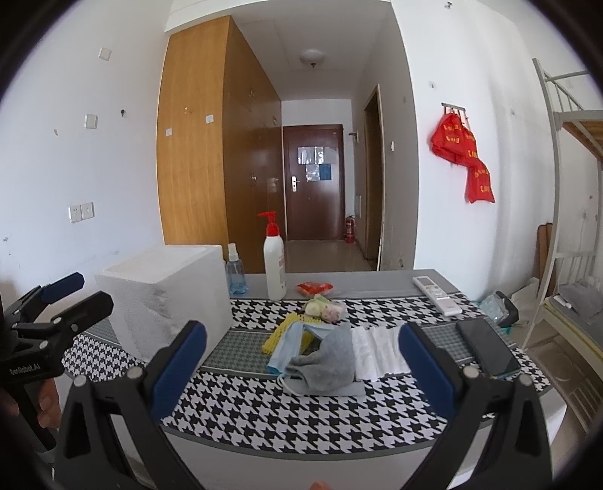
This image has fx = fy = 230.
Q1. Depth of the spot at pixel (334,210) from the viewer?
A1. About 3.926 metres.

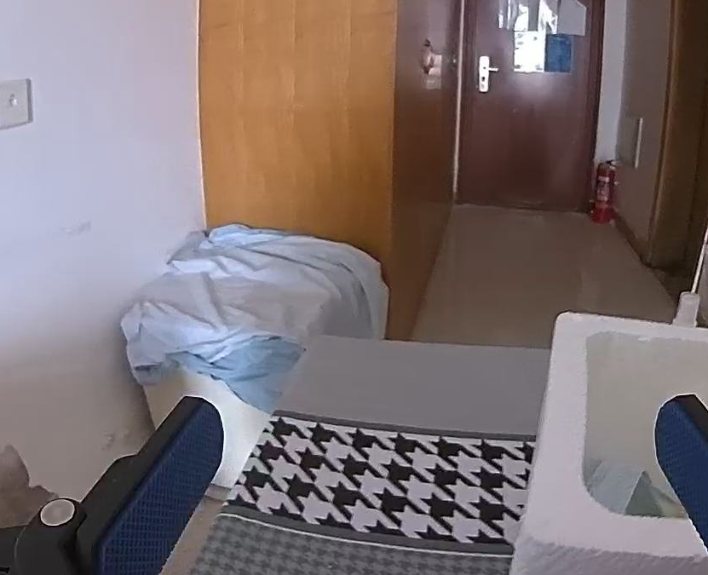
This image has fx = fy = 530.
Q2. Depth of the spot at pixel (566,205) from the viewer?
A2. About 3.692 metres.

